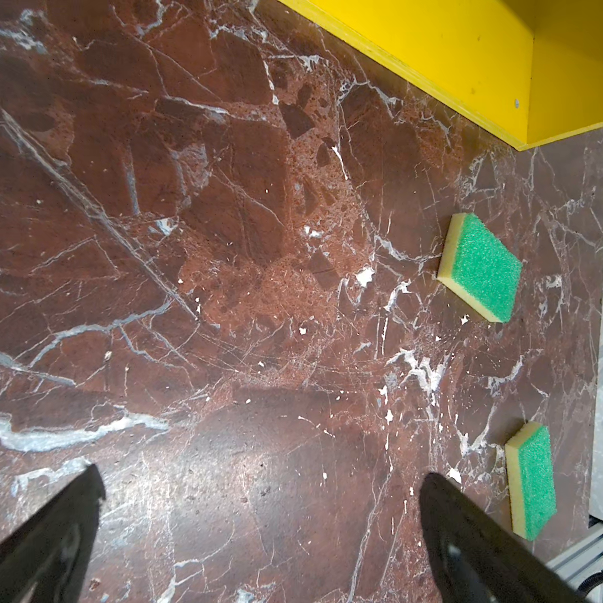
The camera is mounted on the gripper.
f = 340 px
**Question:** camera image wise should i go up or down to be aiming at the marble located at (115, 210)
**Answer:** Up.

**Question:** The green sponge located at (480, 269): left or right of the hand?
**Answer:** Right.

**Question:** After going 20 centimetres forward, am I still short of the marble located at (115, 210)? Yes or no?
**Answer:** No.

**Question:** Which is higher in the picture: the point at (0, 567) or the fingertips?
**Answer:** The fingertips.

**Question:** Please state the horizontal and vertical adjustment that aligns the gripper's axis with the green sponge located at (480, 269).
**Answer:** Right: 22.7 centimetres; down: 4.1 centimetres.

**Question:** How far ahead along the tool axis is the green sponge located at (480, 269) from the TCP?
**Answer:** 25.8 centimetres.

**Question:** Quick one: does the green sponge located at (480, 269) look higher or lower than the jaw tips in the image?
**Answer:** Higher.

